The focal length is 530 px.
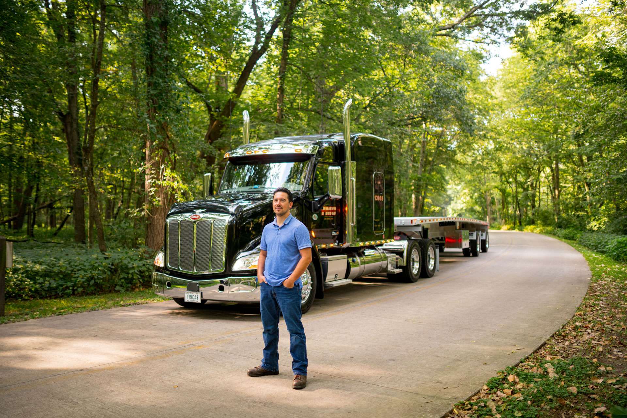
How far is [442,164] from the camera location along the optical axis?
125 ft

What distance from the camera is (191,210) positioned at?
9320mm

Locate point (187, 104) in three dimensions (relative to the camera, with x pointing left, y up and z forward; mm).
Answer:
(3390, 2817, 14398)

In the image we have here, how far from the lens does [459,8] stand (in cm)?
2502

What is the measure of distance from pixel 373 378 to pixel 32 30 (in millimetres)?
13826

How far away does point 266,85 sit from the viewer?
74.9ft

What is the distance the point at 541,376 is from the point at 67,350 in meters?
5.52

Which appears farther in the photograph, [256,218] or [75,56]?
[75,56]

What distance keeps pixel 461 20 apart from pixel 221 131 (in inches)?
553

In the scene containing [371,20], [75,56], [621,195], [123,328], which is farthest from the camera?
[621,195]

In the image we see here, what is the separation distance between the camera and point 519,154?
153 feet

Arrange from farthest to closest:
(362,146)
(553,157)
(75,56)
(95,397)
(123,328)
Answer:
(553,157), (75,56), (362,146), (123,328), (95,397)

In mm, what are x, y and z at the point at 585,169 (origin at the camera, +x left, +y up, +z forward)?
(-14592, 2095, 28625)

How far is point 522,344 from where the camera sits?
704 cm

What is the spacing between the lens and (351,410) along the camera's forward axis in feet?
14.9

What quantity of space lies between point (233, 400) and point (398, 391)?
1563 millimetres

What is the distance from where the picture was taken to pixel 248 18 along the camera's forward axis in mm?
19062

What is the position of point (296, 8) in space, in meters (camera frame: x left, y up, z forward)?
(0.61, 6.97, 18.48)

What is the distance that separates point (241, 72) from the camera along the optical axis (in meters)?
20.9

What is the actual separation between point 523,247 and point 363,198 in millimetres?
19413

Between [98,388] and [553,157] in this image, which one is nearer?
[98,388]

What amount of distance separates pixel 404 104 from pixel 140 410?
2020 cm

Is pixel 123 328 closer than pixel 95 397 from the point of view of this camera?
No
